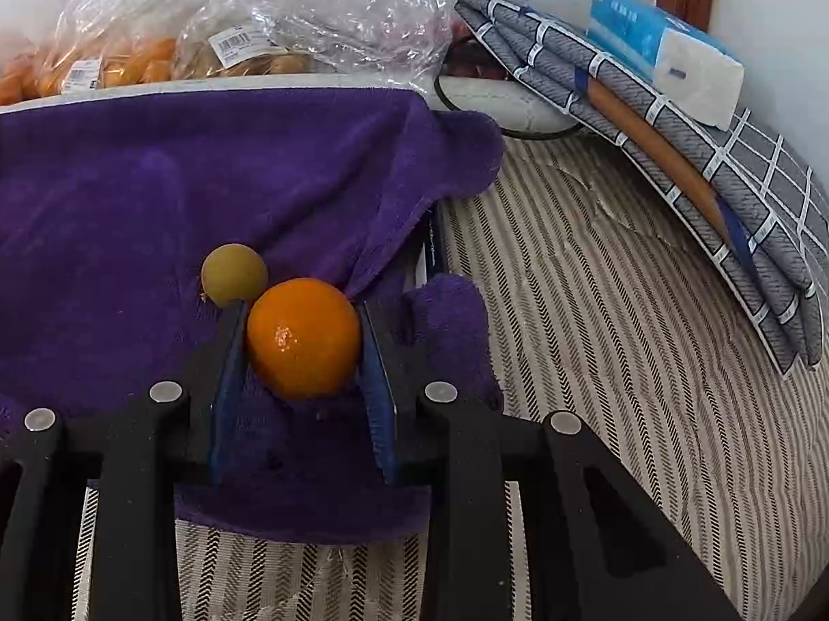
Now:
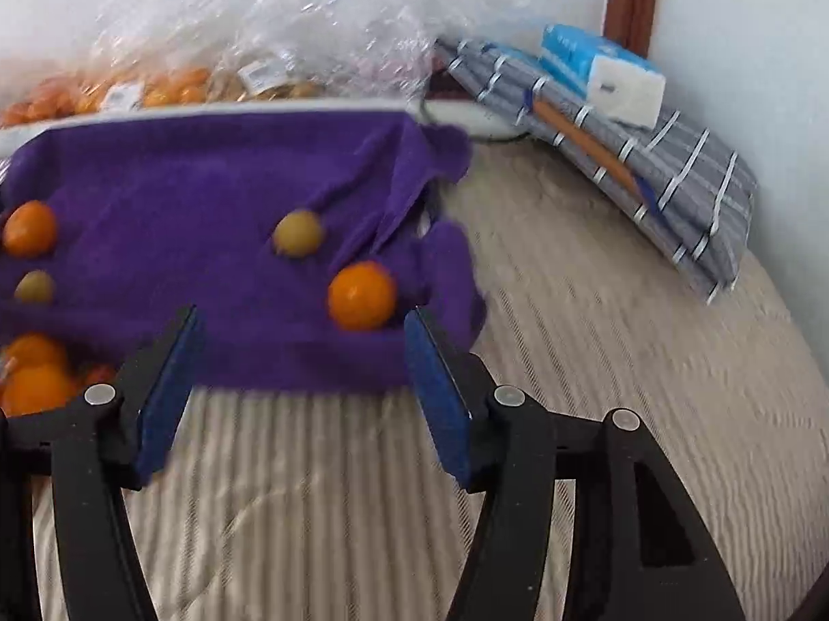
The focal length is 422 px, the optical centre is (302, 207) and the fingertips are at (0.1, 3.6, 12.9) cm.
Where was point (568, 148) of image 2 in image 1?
[633, 153]
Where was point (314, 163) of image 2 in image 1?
[285, 160]
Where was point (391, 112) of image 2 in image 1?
[394, 91]
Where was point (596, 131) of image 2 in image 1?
[674, 130]
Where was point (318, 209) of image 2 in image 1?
[278, 229]
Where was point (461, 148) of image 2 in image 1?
[486, 145]
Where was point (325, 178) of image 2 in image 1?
[296, 181]
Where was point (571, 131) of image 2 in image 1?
[637, 128]
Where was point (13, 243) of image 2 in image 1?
out of view
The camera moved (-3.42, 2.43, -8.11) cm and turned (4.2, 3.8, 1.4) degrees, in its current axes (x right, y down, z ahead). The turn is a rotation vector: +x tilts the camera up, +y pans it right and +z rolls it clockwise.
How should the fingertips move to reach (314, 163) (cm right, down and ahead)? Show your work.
Match in image 1: (285, 160)
Lens distortion: small
Corrected for the turn = (285, 160) rotated by (-4.2, -3.8, -1.4) degrees = (256, 192)
Parallax in x = 256 - 314 = -58 px
Pixels from centre = 256 - 302 = -46 px
Depth = (focal length × move right - pixels from centre × move ahead) / parallax = (422 × (-3.42) - (-46) × (-8.11)) / (-58) = (-1443.24 - 373.06) / (-58) = -1816.3 / (-58) = 31.3 cm
Right of the camera = (x - centre x) × depth / focal length = (314 - 302) × 31.3 / 422 = 0.9 cm
Down from the camera = (y - centre y) × depth / focal length = (163 - 207) × 31.3 / 422 = -3.3 cm
Offset = (right, down, depth) - fingertips = (0.9, -3.3, 31.3) - (0.1, 3.6, 12.9) = (0.8, -6.9, 18.4) cm
If I closed now, would that point be between the fingertips? no
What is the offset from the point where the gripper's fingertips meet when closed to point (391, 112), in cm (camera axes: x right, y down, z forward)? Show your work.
Match in image 1: (394, 91)
Lens distortion: small
Corrected for the turn = (394, 91) rotated by (-4.2, -3.8, -1.4) degrees = (361, 123)
Parallax in x = 361 - 391 = -30 px
Pixels from centre = 361 - 302 = 59 px
Depth = (focal length × move right - pixels from centre × move ahead) / parallax = (422 × (-3.42) - 59 × (-8.11)) / (-30) = (-1443.24 - (-478.49)) / (-30) = -964.75 / (-30) = 32.2 cm
Right of the camera ≈ 7.0 cm
Down from the camera ≈ -7.4 cm
Offset = (right, down, depth) - fingertips = (7.0, -7.4, 32.2) - (0.1, 3.6, 12.9) = (6.9, -11.0, 19.3) cm
If I closed now, would that point be between the fingertips? no
